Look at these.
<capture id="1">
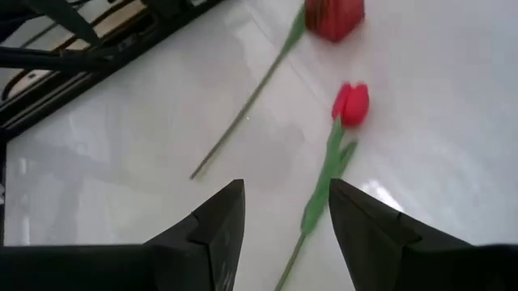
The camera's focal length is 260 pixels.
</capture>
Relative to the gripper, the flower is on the right.
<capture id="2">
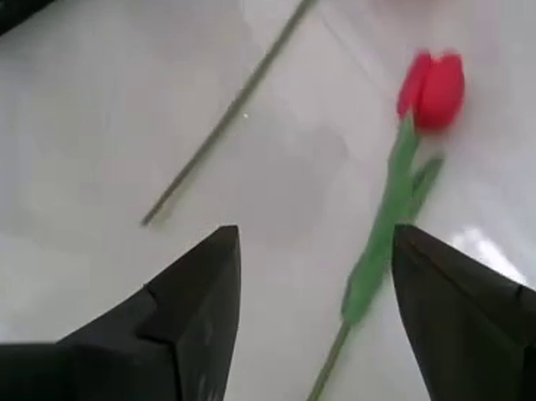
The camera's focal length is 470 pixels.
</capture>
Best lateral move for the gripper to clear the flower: left.
